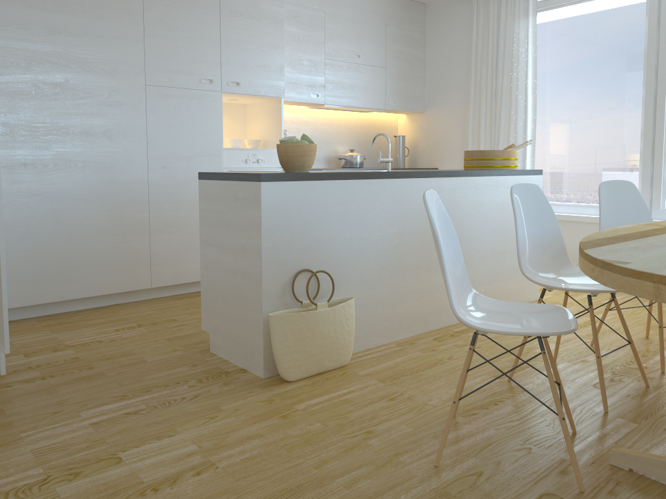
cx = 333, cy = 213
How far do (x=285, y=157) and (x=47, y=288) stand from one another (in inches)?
78.1

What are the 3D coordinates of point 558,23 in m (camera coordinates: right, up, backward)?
(2.01, 1.70, -5.15)

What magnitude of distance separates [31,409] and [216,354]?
908mm

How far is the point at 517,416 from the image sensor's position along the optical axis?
2.26m

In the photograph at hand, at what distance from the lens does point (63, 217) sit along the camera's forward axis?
3.75 metres

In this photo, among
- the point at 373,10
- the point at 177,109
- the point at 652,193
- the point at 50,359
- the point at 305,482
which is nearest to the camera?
the point at 305,482

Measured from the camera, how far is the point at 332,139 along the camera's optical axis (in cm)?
596

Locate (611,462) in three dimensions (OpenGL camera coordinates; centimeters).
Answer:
(92, -82, -189)

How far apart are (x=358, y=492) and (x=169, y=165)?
9.89 feet

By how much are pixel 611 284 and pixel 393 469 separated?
2.98 ft

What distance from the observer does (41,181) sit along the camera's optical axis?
365 cm

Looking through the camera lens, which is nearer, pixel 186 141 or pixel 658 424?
pixel 658 424

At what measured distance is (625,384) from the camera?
2580mm

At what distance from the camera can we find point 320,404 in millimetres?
2377

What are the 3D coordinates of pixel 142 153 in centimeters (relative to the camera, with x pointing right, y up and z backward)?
(-135, 43, -406)

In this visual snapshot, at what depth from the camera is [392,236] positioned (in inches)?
125

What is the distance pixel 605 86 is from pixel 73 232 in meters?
4.32

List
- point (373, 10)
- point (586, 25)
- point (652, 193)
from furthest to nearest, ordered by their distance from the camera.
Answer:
1. point (373, 10)
2. point (586, 25)
3. point (652, 193)

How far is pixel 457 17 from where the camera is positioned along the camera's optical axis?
5.86 meters

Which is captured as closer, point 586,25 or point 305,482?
point 305,482

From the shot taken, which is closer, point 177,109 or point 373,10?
point 177,109

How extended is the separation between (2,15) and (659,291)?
372 cm

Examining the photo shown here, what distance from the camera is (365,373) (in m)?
2.72
